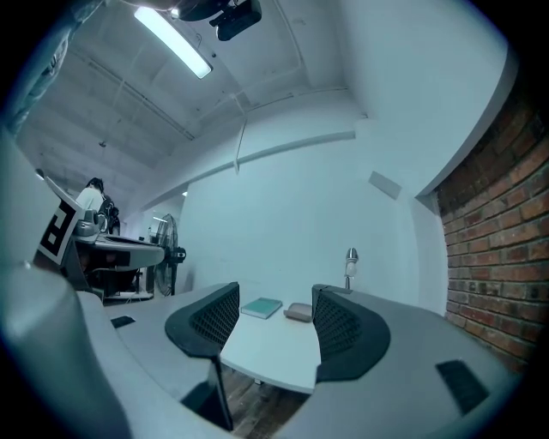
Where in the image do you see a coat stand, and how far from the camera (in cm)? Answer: There isn't a coat stand in this view.
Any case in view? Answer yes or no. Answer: yes
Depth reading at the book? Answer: The book sits about 67.5 centimetres away.
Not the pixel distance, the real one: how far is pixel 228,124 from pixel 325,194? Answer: About 200.6 centimetres apart.
